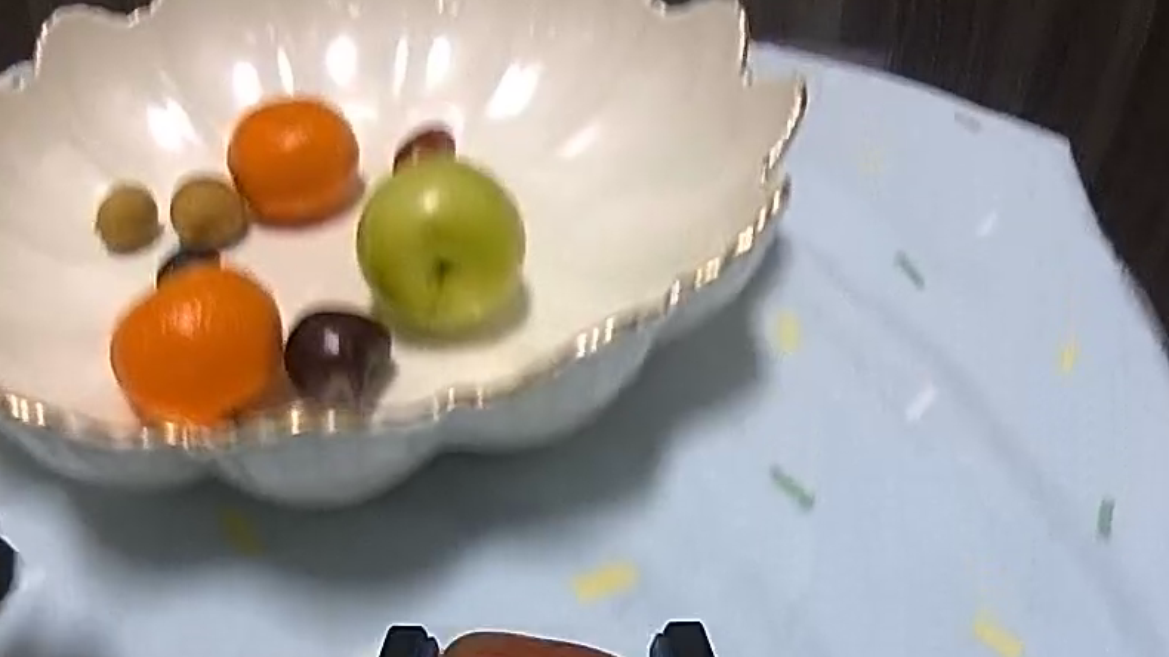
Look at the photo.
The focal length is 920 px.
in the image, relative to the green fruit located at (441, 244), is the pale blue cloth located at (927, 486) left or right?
right
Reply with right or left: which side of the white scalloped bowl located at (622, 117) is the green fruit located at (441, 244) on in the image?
left
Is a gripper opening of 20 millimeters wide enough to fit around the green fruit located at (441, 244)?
no
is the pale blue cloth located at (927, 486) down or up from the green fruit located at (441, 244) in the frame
down
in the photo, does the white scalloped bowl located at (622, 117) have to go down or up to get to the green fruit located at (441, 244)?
down
